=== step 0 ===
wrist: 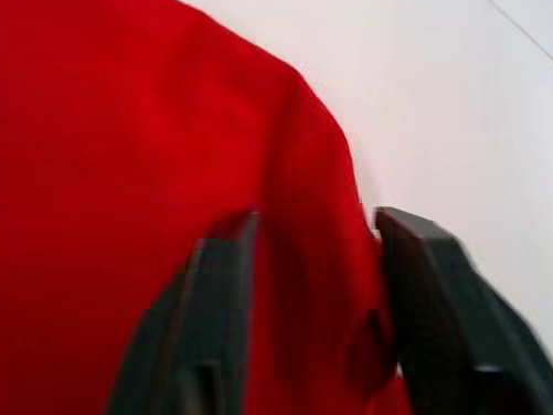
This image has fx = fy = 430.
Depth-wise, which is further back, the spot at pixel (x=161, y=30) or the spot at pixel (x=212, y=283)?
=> The spot at pixel (x=161, y=30)
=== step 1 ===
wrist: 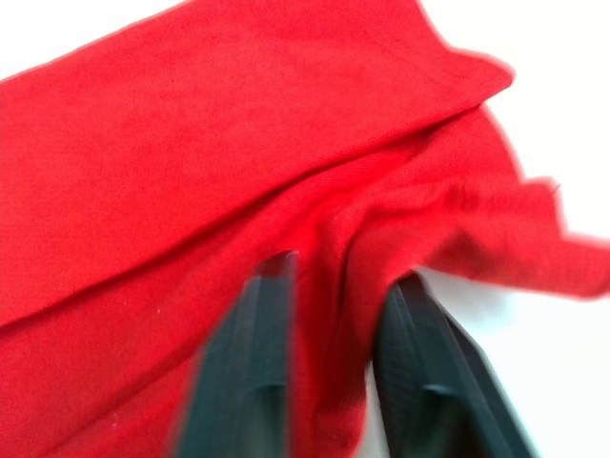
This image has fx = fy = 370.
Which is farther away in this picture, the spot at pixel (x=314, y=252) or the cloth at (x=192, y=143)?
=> The cloth at (x=192, y=143)
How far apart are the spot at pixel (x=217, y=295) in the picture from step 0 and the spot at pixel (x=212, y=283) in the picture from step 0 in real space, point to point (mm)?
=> 3 mm
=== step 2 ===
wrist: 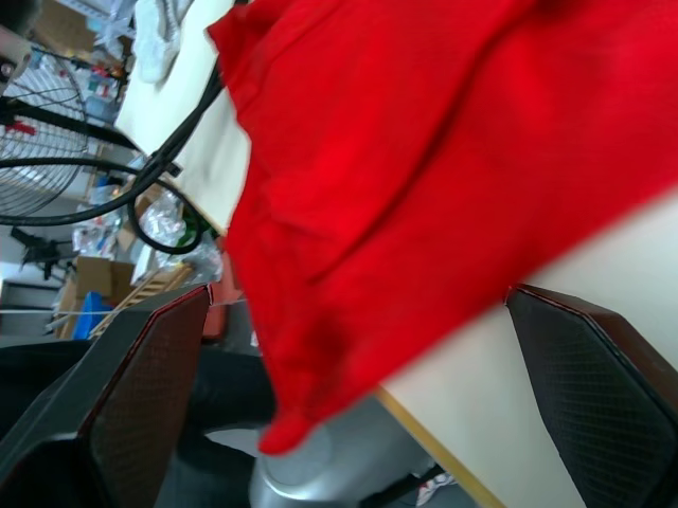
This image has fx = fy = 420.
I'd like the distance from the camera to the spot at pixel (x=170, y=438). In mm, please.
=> 77 mm
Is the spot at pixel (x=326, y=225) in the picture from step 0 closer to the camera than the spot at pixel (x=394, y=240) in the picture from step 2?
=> Yes
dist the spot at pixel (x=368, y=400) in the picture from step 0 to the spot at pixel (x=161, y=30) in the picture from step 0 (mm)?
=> 107 mm
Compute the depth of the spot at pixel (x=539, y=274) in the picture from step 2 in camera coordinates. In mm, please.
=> 95 mm
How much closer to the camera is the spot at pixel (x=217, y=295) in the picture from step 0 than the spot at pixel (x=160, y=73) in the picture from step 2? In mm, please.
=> 379 mm
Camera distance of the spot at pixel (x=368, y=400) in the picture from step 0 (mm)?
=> 81 mm
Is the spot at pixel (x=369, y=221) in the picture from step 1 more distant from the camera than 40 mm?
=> Yes
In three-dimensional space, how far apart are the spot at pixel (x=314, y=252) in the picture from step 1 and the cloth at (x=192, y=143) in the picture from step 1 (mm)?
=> 60 mm
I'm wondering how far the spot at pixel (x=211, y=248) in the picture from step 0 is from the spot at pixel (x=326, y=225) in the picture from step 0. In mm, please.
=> 30 mm
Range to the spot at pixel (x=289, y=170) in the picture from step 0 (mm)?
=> 110 mm
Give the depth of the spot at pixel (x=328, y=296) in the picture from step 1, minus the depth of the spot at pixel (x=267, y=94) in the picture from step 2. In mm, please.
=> -108 mm
